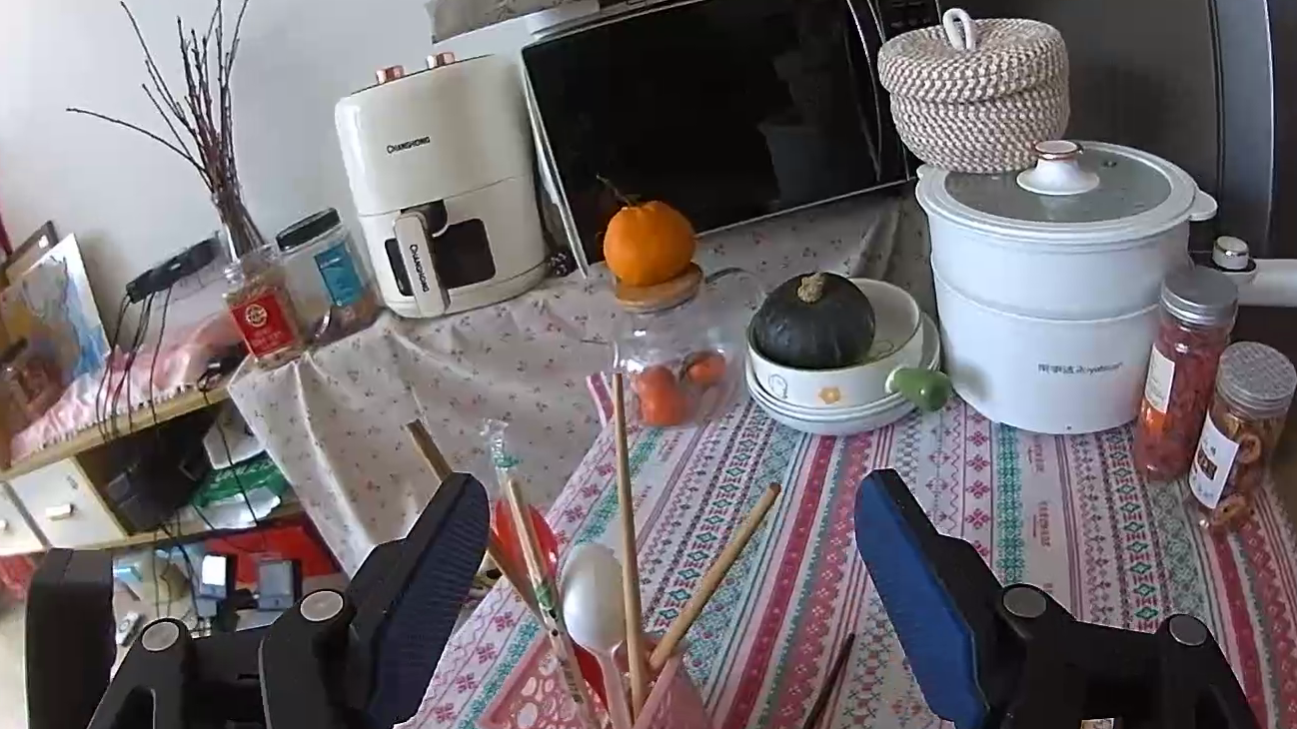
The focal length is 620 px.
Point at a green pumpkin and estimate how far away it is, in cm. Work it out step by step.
Pixel: (817, 323)
Edge pixels: (752, 321), (874, 321)
Span in the image = 874 − 752 = 122 px
Real span ≈ 10.0 cm
Distance from the camera = focal length × real span / span in the image = 620 × 10.0 / 122 = 50.8 cm
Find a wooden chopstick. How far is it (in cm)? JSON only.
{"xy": [640, 679], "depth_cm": 24.3}
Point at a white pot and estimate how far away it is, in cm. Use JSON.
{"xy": [1050, 264], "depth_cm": 33.6}
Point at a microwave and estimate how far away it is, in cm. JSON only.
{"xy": [733, 102], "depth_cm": 59.0}
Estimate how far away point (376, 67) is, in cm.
79.2
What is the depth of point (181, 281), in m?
0.842
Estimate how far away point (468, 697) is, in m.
0.335
